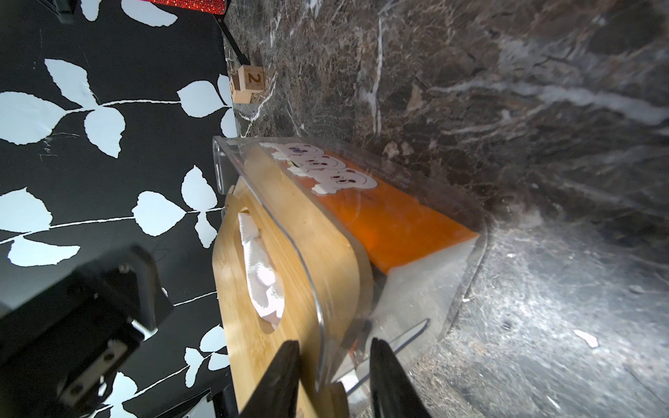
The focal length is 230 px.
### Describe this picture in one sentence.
A gripper with dark fingers is at the edge of a light wooden lid with a tissue poking through its slot, on a clear box with an orange and white pack inside, set on a brown marbled surface near a black wall with white leaf patterns.

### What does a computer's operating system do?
It manages the computer's hardware and lets other programs run on it.

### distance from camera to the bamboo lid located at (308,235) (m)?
0.099 metres

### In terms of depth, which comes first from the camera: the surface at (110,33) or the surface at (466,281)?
the surface at (466,281)

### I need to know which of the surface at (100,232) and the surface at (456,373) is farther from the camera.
the surface at (100,232)

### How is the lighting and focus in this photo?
The lighting is uneven, with a bright reflection on the marbled surface, and the dark gripper parts close to the camera look blurry.

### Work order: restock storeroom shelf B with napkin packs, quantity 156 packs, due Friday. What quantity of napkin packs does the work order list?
156 packs

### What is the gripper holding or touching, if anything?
Its dark fingers appear to be gripping the edge of the light wooden lid.

